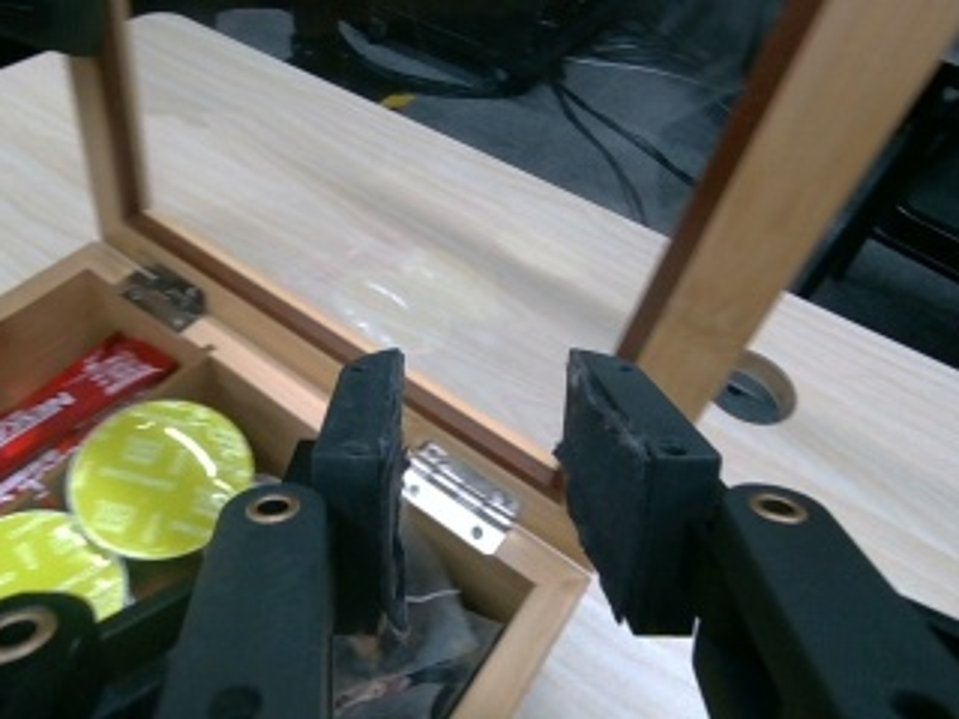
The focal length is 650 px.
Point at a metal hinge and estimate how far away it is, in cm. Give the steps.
Position in the image: (448, 489)
Edges: (441, 521), (475, 471)
Apparent span = √((475 − 441)² + (521 − 471)²) = 60 px
Actual span ≈ 1.8 cm
Distance = focal length × actual span / apparent span = 650 × 1.8 / 60 = 19.5 cm
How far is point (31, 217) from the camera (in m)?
0.380
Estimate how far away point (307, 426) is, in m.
0.217
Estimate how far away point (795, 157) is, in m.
0.130
